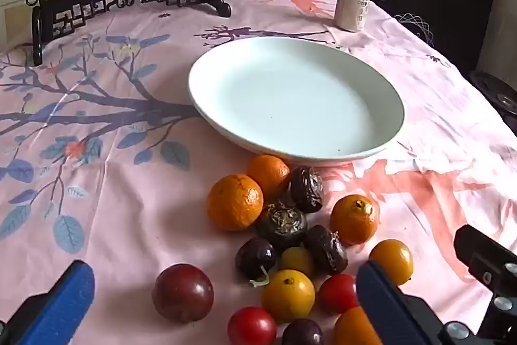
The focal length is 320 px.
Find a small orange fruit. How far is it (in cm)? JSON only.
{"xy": [234, 200], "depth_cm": 23.9}
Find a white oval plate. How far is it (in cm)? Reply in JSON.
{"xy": [289, 98], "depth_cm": 37.9}
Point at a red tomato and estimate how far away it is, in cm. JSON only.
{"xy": [251, 328], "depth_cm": 17.6}
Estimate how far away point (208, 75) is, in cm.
38.2
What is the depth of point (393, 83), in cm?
42.9
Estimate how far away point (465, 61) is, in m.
1.222
